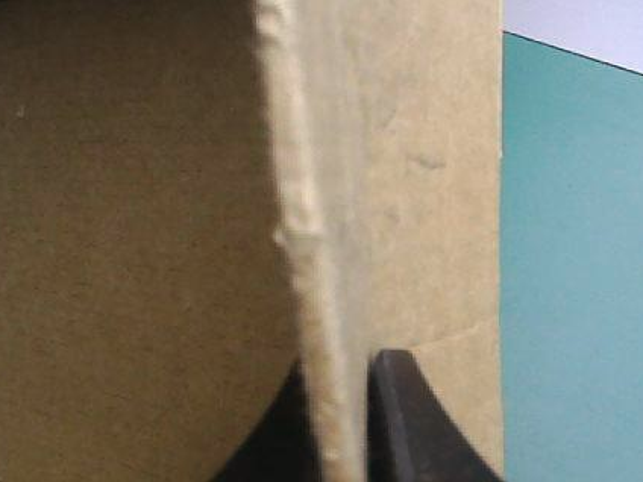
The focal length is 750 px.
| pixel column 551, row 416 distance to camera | 18.1 inches. |
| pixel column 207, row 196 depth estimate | 7.8 inches. |
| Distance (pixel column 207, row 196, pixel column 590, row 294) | 14.3 inches. |
